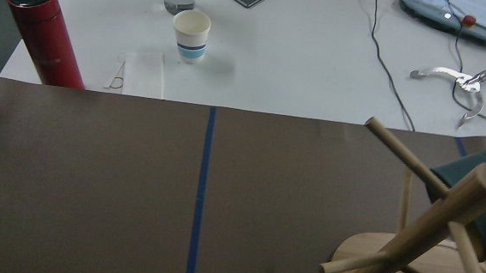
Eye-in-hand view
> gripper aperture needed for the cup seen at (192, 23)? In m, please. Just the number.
0.061
